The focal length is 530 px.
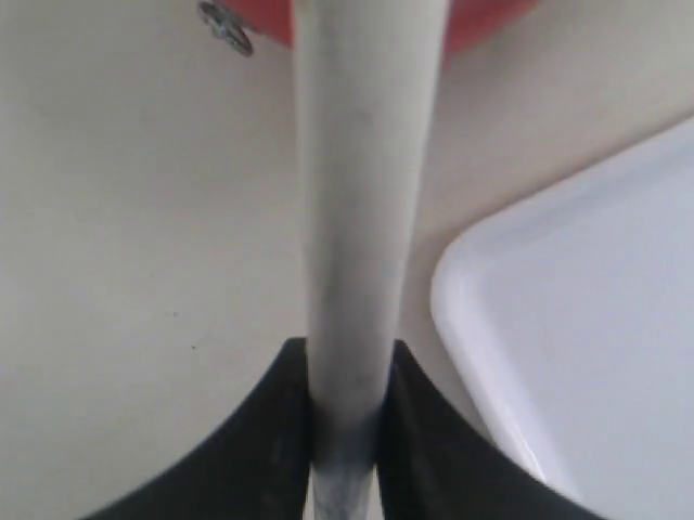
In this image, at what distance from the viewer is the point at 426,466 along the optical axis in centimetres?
7.0

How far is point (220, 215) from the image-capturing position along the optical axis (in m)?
0.23

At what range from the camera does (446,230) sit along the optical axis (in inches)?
8.28

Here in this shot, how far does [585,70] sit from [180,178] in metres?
0.16

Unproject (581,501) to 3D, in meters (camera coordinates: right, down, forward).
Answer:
(0.094, 0.106, 0.215)

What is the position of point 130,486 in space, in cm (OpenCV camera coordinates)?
(-10.0, 11.7, 25.1)

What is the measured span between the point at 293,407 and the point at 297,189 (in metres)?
0.14

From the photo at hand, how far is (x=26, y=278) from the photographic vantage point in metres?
0.24

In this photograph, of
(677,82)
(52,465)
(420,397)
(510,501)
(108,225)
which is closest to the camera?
(510,501)

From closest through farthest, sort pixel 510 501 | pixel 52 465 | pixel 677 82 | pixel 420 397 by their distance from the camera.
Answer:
pixel 510 501 → pixel 420 397 → pixel 677 82 → pixel 52 465

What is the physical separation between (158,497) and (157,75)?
19.4cm

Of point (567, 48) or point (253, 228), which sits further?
point (253, 228)

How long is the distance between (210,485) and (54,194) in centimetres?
21.0

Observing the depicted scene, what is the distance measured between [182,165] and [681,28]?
0.636 ft

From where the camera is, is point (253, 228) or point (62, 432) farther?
point (62, 432)

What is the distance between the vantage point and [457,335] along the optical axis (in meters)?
0.21

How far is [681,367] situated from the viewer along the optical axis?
202 millimetres

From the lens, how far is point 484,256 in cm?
20.3

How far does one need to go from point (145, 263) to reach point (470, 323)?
140 millimetres

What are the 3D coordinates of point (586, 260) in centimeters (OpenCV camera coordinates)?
(9.0, 0.9, 20.2)

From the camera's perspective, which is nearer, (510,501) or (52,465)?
(510,501)

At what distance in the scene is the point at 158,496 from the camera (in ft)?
0.20

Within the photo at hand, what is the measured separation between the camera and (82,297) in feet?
0.79
